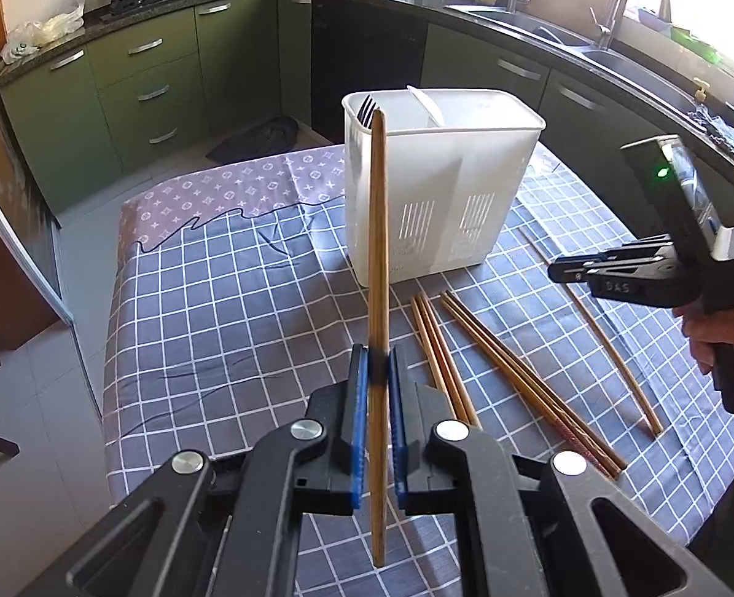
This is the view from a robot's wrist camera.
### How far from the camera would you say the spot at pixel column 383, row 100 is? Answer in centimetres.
It's 24.6 centimeters away.

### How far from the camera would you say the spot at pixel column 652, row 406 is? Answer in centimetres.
It's 26.9 centimeters away.

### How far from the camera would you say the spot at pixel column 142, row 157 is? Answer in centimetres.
It's 141.9 centimeters away.

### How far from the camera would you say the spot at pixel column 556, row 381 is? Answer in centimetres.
It's 28.9 centimeters away.

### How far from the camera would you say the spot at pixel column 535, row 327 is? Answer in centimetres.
It's 32.0 centimeters away.

